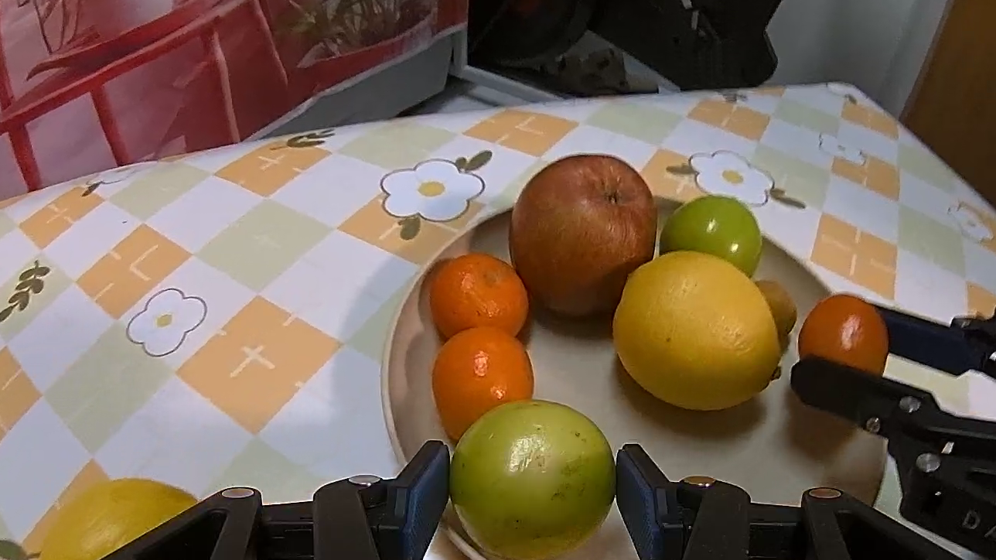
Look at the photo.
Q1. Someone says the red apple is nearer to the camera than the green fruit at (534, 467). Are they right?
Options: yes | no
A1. no

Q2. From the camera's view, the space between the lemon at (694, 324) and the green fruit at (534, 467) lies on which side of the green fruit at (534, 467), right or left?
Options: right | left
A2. right

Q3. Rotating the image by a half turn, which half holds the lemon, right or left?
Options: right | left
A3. left

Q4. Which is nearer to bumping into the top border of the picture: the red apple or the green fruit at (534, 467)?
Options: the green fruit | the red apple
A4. the red apple

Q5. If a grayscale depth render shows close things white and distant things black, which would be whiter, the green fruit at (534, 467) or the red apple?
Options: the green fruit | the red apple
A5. the green fruit

